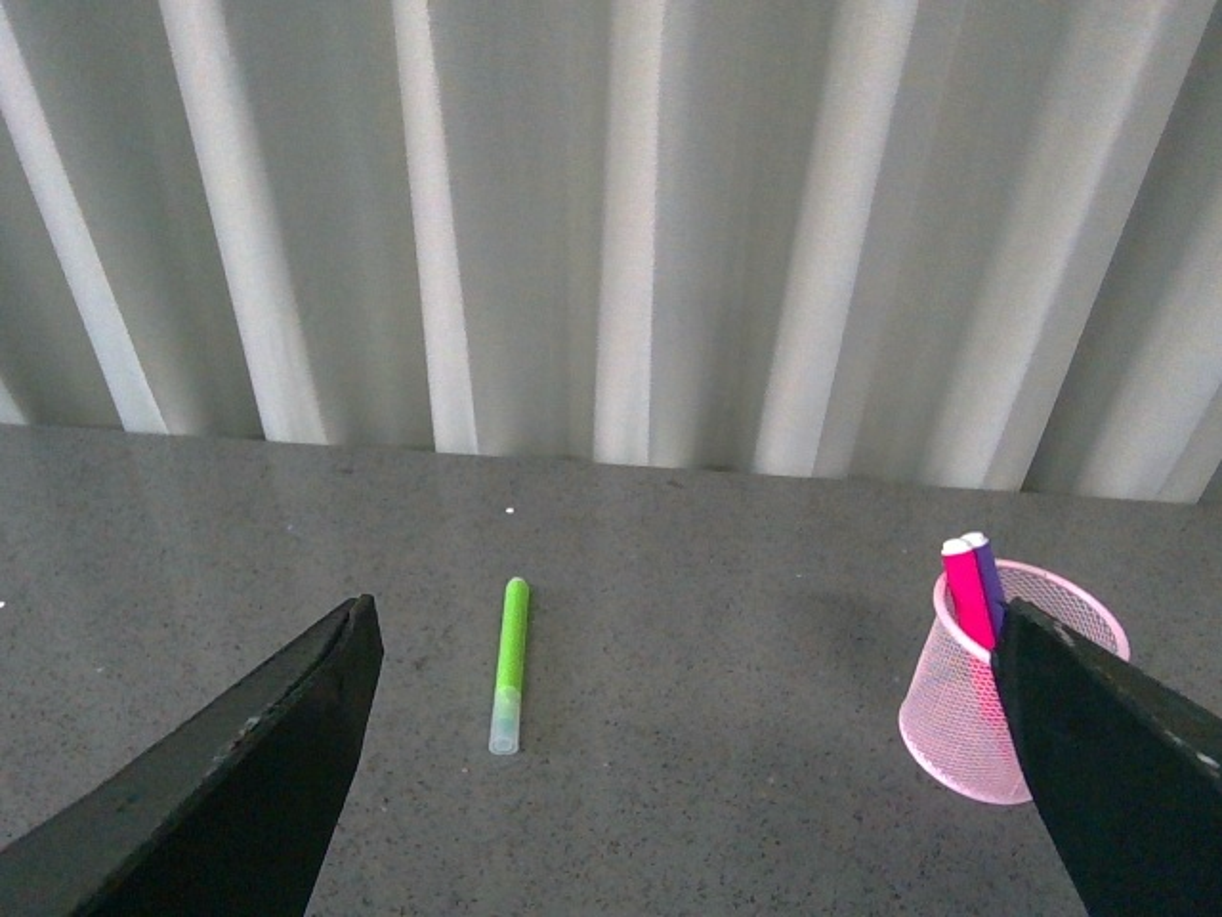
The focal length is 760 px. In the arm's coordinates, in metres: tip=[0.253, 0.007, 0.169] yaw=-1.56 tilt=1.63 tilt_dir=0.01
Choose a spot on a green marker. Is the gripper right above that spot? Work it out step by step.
Green marker: at (510, 665)
Spot straight below the gripper: below the image
Error right in the image ≈ -0.059 m
Error up in the image ≈ 0.272 m
Image right, in the arm's axes = (cos(yaw), sin(yaw)) = (cos(-1.56), sin(-1.56)) = (0.011, -1.000)
Image up, in the arm's axes = (-sin(yaw), cos(yaw)) = (1.000, 0.011)
Move = error right × image right + error up × image up = -0.059 × (0.011, -1.000) + 0.272 × (1.000, 0.011) = (0.271, 0.062) m
Goal = tip + move = (0.253, 0.007) + (0.271, 0.062) = (0.524, 0.069) m
Length of the move = √(0.271² + 0.062²) = 0.278 m
Lined up (within 0.02 m)? 0.278 ≥ 0.02, so no
